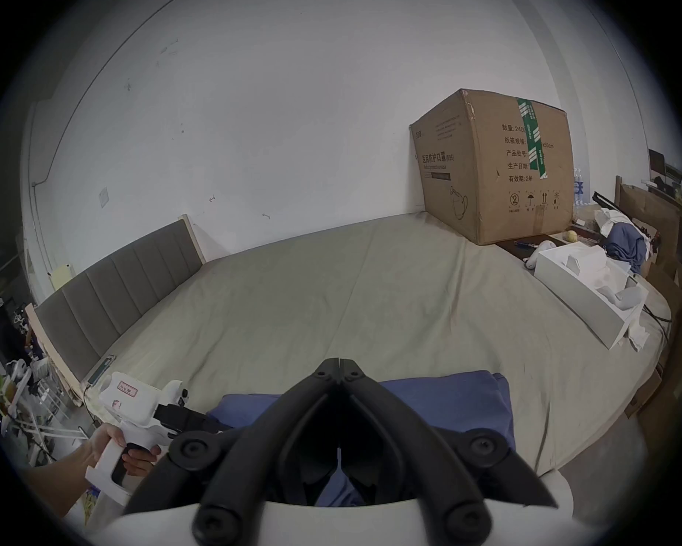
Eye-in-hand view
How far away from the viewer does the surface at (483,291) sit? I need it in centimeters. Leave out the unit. 38.7
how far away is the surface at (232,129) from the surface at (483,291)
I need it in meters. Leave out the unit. 1.418
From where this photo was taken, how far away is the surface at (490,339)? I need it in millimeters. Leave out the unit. 279
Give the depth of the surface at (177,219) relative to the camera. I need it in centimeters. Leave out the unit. 119.3
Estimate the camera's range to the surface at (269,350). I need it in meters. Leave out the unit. 0.384
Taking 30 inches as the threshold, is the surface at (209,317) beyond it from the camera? No
